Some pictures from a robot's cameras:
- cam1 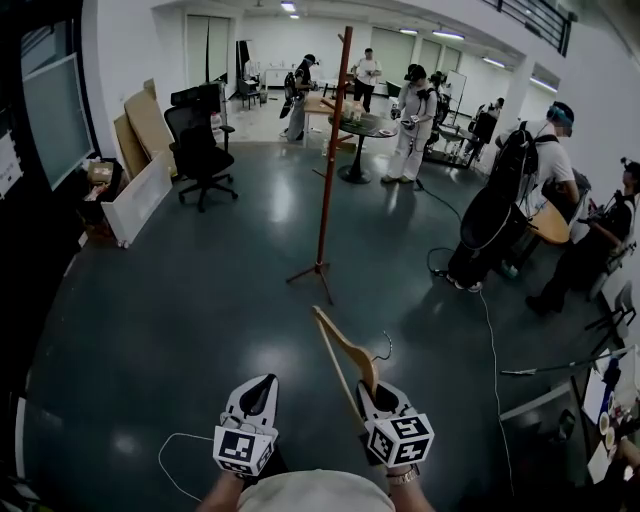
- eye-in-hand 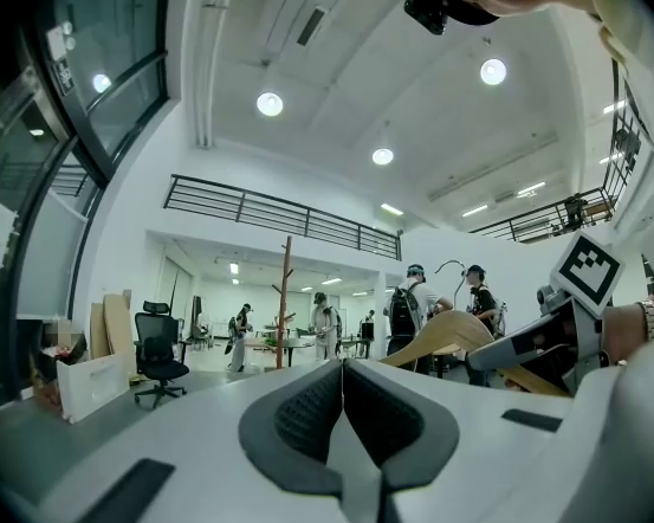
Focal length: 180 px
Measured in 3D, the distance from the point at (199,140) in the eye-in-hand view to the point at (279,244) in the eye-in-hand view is 3.47 metres.
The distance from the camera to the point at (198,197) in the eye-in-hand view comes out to 3.40 metres.
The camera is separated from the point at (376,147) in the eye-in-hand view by 4.78 metres.
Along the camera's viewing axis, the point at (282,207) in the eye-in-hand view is 4.27 metres out.
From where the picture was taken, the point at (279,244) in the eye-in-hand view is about 3.91 metres away.
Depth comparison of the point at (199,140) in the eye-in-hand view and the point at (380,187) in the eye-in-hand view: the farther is the point at (380,187) in the eye-in-hand view.
